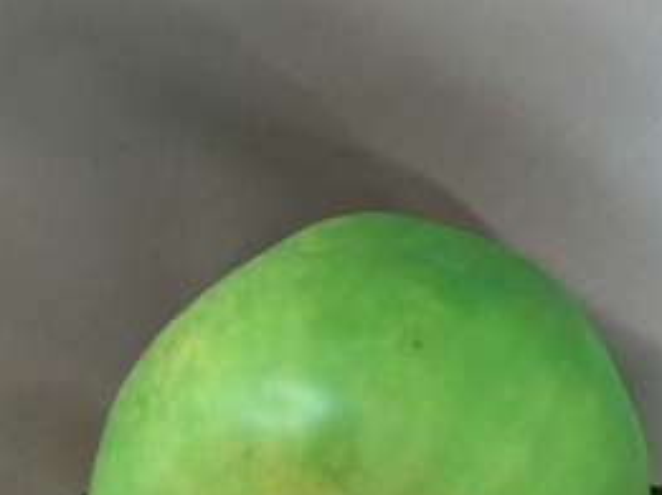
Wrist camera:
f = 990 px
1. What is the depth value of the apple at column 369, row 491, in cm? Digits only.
11.9
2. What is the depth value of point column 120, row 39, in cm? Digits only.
20.4
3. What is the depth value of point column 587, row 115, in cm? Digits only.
18.8
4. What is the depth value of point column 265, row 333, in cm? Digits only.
12.7
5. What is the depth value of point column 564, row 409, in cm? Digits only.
12.5
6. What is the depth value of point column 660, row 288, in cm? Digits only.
19.0
